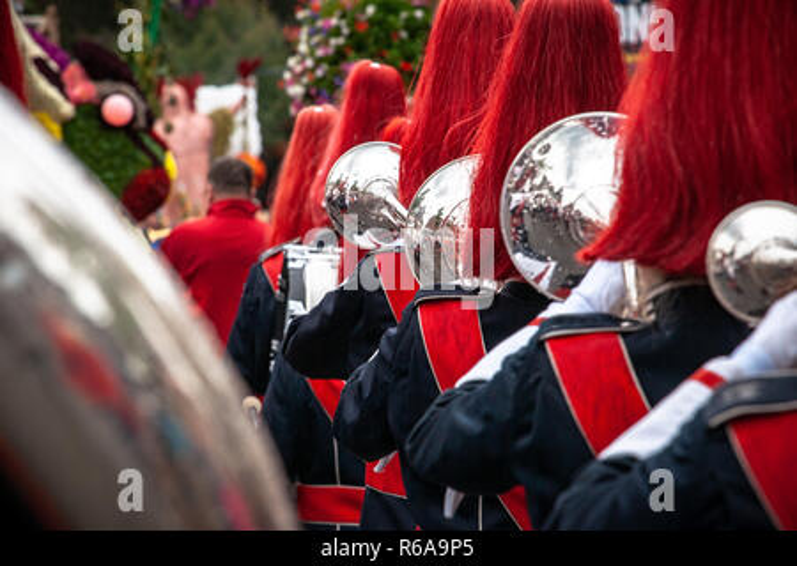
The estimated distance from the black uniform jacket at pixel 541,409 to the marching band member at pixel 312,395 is 2.19 metres.
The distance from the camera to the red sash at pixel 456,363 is 3.07 metres.
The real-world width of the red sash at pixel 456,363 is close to 0.09 metres.
